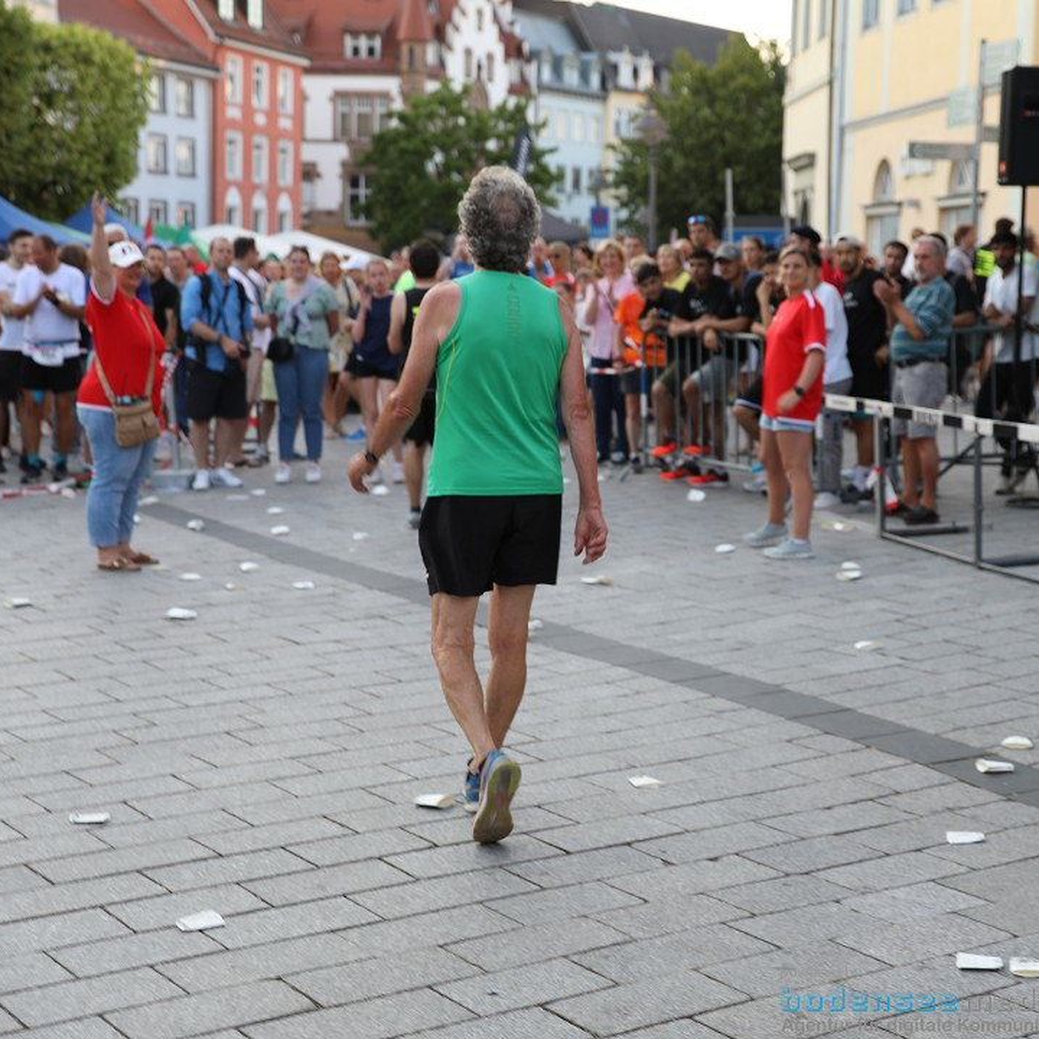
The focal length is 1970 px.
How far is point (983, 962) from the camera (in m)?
4.633
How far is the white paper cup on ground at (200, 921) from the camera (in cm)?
493.0
